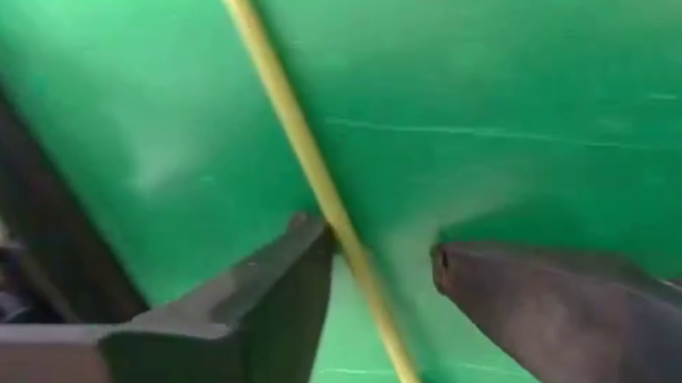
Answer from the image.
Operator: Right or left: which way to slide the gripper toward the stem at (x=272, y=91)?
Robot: Left
